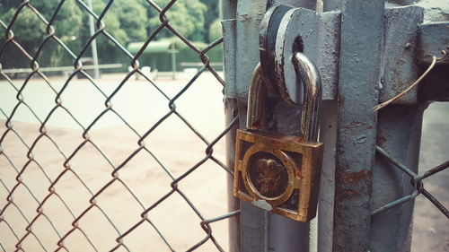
Is the padlock at pixel (x=280, y=153) more distant from the camera than 20 cm?
A) Yes
B) No
-> A
need distance the padlock shackle at pixel (x=309, y=96) to the circular emblem on padlock at pixel (x=268, y=174)
A) 14 cm
B) 5 cm
C) 9 cm
D) 23 cm
-> B
Please tell me the depth of the padlock shackle at pixel (x=309, y=96) as seen from the camera.
A) 40 cm
B) 26 cm
C) 93 cm
D) 61 cm
-> B
Looking at this photo, is the surface at (x=271, y=31) or the surface at (x=233, y=43) farther from where the picture was taken?
A) the surface at (x=233, y=43)
B) the surface at (x=271, y=31)
-> A
Along the viewing direction, how far away is the circular emblem on padlock at pixel (x=268, y=174)?
A) 101 cm
B) 28 cm
C) 192 cm
D) 53 cm
-> B
Tell me how far into the scene the surface at (x=232, y=31) sits, measured from the camera.
A) 10 cm
B) 15 cm
C) 30 cm
D) 21 cm
-> C
In this photo, does the surface at (x=322, y=17) lie less than 37 cm from the point the shot was taken from?
A) Yes
B) No
-> A
Kindly provide the distance between the padlock at pixel (x=280, y=153) and the surface at (x=271, y=31).
A) 4 cm
B) 7 cm
C) 15 cm
-> B
